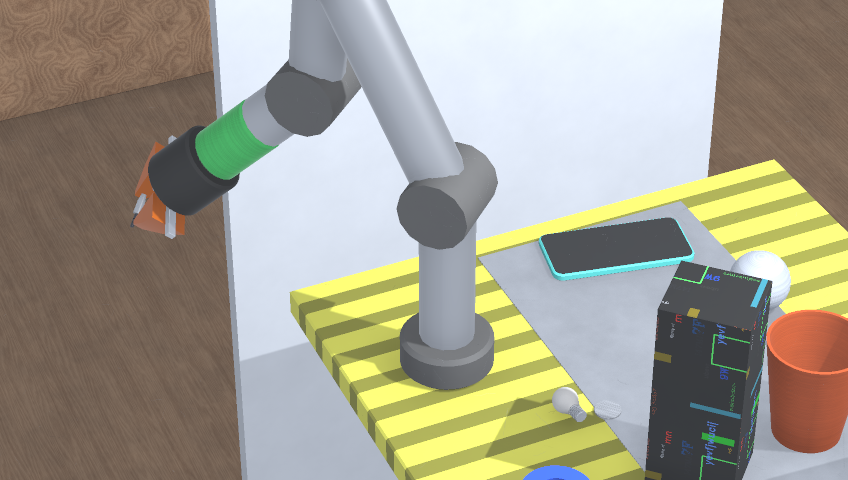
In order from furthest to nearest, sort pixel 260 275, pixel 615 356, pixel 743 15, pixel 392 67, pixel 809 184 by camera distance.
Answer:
pixel 743 15 > pixel 809 184 > pixel 260 275 > pixel 615 356 > pixel 392 67

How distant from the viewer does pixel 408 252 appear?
2391mm

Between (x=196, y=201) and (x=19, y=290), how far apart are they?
1294 mm

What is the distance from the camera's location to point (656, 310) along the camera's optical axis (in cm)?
213.5

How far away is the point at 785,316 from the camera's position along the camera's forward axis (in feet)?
6.44

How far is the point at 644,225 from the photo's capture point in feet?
7.32

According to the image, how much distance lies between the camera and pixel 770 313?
6.990 ft

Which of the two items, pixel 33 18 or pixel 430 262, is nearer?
pixel 430 262

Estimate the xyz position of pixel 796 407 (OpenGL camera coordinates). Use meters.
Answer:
(0.322, -0.145, -1.938)

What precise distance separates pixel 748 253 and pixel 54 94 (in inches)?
71.43

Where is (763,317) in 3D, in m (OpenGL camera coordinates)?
(0.281, -0.064, -1.855)

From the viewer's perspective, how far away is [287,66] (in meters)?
1.97

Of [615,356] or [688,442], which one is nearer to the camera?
[688,442]

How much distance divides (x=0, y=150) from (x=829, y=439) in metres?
1.95

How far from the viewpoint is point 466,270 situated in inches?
78.27

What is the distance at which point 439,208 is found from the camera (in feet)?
6.32

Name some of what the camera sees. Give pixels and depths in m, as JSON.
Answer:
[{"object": "coin", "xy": [607, 409], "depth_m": 2.017}, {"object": "box", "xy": [706, 374], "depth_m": 1.849}]

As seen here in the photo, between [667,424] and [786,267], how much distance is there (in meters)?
0.29
